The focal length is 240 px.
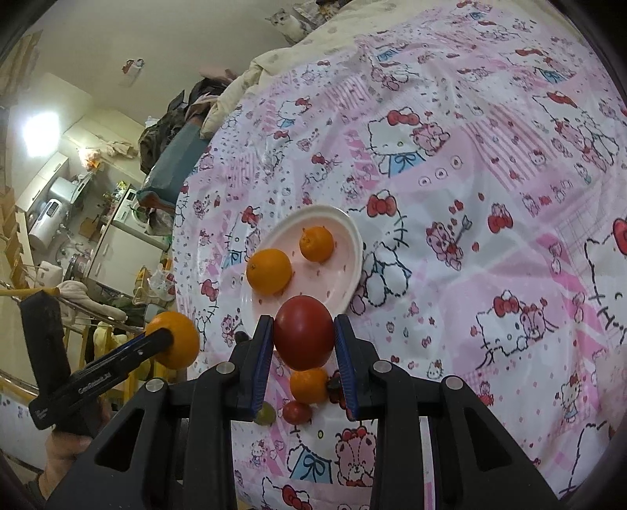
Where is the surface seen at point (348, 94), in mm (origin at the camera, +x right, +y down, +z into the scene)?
(88, -331, 393)

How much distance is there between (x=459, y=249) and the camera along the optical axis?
7.81 inches

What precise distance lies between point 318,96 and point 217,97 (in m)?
0.658

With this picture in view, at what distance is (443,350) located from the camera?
0.165 meters

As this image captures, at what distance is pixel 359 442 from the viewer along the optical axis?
0.556 feet

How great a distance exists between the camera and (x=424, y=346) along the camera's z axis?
7.16 inches

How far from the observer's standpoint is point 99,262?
5.988 feet

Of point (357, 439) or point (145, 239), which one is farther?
point (145, 239)

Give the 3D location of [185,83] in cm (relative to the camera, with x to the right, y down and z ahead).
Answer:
(-76.5, -114.5, 110.8)

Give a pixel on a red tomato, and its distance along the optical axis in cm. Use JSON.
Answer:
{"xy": [304, 332], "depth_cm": 10.6}

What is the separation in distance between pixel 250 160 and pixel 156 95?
1374 mm

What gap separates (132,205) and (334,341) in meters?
3.042

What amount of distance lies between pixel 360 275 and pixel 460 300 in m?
0.101

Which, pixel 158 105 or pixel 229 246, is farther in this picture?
pixel 158 105

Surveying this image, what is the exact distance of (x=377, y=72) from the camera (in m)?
0.326

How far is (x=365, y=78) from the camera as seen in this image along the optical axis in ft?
1.225

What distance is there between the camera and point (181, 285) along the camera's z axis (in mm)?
533

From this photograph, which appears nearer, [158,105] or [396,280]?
[396,280]
